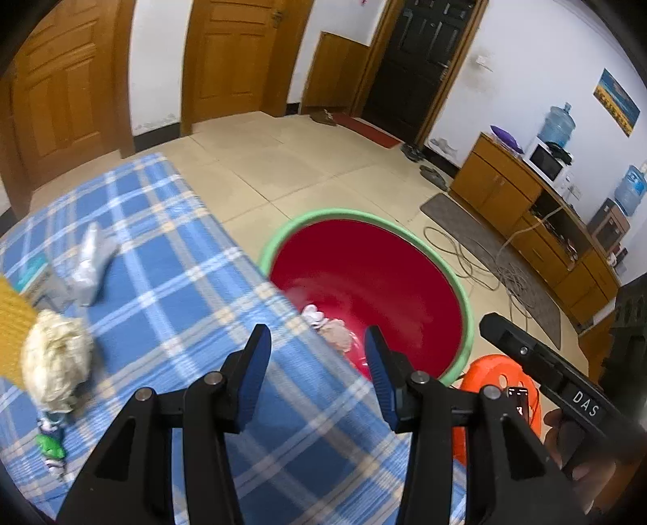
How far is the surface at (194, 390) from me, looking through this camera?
The depth is 6.2 cm.

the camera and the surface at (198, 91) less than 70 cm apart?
no

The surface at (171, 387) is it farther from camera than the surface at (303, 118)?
no

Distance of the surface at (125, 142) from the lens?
The depth is 105.7 cm.

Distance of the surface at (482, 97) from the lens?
Looks like 142.4 cm.

